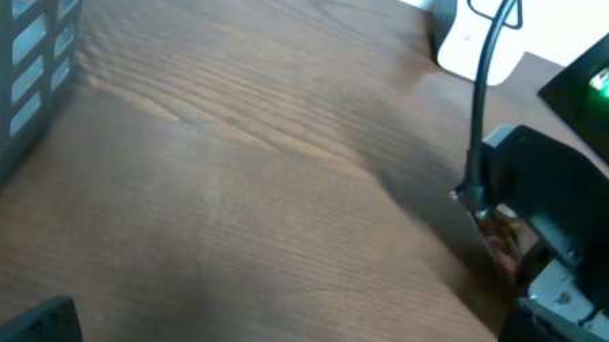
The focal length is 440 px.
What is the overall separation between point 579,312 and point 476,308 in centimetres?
8.0

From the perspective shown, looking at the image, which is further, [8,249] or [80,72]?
[80,72]

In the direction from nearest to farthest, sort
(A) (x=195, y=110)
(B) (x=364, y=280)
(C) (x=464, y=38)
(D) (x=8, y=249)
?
(D) (x=8, y=249)
(B) (x=364, y=280)
(A) (x=195, y=110)
(C) (x=464, y=38)

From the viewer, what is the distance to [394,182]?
0.350m

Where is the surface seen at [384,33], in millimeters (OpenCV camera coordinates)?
(91, -159, 511)

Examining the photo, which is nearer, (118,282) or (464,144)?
(118,282)

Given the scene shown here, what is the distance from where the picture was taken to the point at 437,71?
50.0cm

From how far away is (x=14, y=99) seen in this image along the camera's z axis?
7.53 inches

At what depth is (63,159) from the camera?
0.251 m

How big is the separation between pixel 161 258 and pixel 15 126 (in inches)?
3.80

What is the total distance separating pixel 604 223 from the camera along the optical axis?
0.221 meters

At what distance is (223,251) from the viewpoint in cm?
25.3

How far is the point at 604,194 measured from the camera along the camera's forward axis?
0.226 metres

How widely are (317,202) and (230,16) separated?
0.214 m

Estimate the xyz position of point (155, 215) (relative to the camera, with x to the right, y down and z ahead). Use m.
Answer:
(-0.086, 0.025, 0.251)

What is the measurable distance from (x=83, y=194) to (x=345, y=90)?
247 mm

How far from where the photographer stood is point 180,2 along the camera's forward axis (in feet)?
1.306

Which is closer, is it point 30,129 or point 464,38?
point 30,129

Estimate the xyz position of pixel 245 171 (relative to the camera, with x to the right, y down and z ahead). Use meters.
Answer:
(-0.040, 0.000, 0.298)

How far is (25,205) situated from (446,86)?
1.352 ft

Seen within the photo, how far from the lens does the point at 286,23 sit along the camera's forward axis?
0.443m

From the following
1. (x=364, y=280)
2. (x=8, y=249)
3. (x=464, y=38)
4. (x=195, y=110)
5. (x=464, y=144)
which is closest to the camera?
(x=8, y=249)

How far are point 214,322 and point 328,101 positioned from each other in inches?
8.76
